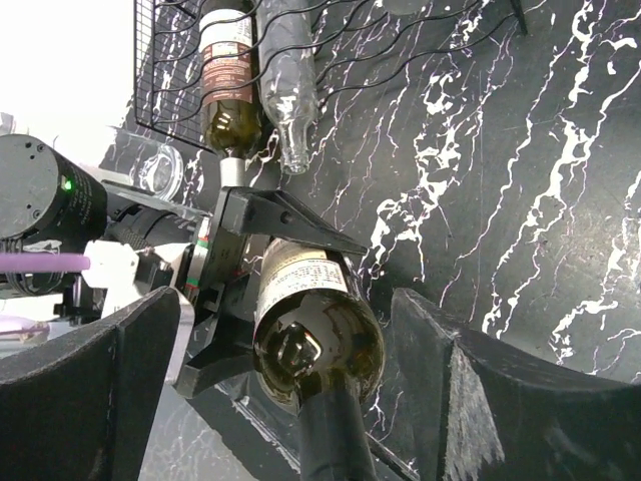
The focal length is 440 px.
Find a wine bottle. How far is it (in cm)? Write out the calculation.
Position in the image: (317, 331)
Edges: (255, 360), (383, 360)
Span in pixels = 383 − 255 = 128 px
Physical span ≈ 6.6 cm
Depth = focal length × physical span ÷ span in pixels = 440 × 6.6 ÷ 128 = 22.7 cm
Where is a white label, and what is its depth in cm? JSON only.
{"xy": [223, 32], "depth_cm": 52.1}
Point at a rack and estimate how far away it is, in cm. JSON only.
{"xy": [170, 95], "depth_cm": 69.8}
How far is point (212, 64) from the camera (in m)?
0.51
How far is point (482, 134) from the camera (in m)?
0.39
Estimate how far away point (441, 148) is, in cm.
41.6
